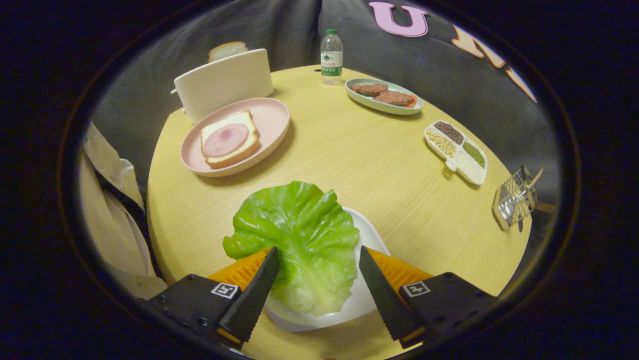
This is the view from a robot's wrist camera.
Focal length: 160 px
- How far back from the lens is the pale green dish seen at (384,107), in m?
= 0.289
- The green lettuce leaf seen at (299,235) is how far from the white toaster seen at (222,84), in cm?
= 36.6
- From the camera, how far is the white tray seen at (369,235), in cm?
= 17.2
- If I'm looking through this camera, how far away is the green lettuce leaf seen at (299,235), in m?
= 0.148
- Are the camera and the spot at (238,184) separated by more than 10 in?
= No.
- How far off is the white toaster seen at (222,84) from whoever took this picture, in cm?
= 22.7
